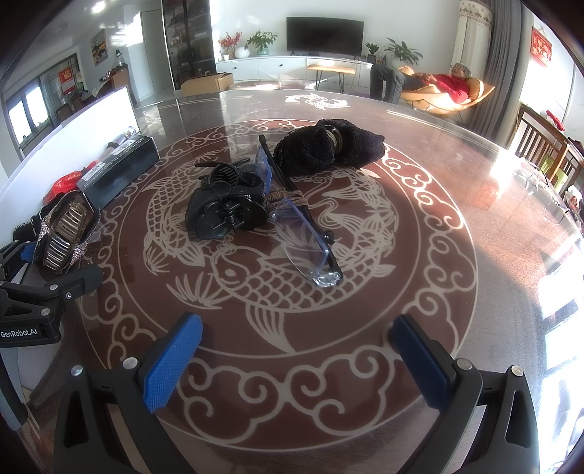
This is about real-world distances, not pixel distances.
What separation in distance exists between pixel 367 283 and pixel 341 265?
1.9cm

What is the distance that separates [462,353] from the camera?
0.097 m

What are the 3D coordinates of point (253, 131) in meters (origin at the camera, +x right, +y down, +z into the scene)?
(-0.052, -0.148, 0.247)

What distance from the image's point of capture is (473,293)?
120mm

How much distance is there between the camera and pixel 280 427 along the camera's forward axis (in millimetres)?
82

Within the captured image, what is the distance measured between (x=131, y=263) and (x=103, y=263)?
0.036 m

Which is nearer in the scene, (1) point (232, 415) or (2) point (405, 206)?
(1) point (232, 415)

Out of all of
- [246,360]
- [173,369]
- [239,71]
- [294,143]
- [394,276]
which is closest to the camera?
[173,369]

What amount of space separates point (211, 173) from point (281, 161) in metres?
0.057

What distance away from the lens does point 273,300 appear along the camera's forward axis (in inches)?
4.78

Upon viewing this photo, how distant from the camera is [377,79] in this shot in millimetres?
1325

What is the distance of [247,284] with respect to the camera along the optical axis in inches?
5.00

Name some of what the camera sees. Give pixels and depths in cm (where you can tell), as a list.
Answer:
- clear blue glasses (307, 241)
- black knitted pouch (329, 150): 15.7 cm

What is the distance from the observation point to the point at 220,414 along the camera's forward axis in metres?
0.084

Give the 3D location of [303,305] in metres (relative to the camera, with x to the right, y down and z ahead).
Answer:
(0.004, 0.030, 0.120)

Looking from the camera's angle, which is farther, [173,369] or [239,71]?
[239,71]

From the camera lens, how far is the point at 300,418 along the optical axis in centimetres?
8.5

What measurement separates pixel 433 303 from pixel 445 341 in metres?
0.026
